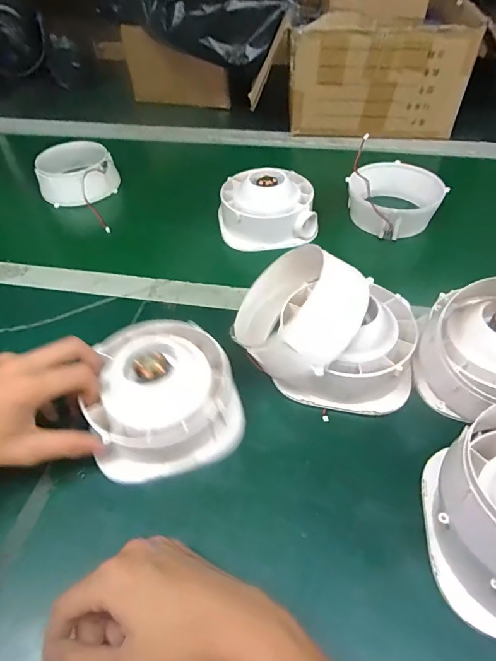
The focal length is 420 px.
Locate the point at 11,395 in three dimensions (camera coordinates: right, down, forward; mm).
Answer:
(-176, 48, 311)

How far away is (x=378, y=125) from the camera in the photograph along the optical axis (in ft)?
2.44

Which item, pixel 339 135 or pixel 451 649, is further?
pixel 339 135

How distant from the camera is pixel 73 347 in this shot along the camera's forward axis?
0.35 meters

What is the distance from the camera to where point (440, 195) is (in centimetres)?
56.1

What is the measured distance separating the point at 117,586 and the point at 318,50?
29.74 inches

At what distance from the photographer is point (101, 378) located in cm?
36.9

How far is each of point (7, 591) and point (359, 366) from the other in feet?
1.06

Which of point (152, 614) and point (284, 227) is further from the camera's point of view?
point (284, 227)

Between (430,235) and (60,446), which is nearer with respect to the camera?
(60,446)

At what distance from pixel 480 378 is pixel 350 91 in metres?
0.56

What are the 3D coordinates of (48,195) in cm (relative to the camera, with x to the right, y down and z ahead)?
(-31.5, -21.3, 66.1)

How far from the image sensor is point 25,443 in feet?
1.05

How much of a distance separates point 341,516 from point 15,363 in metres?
0.28

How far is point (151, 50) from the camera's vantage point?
2.778ft

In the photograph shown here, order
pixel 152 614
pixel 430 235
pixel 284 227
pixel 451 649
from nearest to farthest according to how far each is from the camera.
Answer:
1. pixel 152 614
2. pixel 451 649
3. pixel 284 227
4. pixel 430 235

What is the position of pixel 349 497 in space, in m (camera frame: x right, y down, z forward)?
(0.082, 0.136, 0.340)

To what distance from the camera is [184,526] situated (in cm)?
33.1

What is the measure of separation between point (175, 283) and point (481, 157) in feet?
1.94

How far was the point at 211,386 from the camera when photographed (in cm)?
35.7

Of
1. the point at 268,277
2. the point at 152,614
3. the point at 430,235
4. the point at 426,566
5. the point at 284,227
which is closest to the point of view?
the point at 152,614

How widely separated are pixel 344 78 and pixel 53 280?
0.56m

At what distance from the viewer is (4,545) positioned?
325 millimetres
